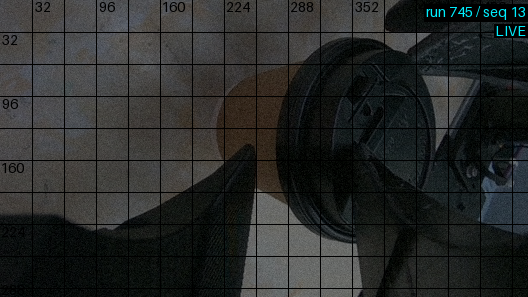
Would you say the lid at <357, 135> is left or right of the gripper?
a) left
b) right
b
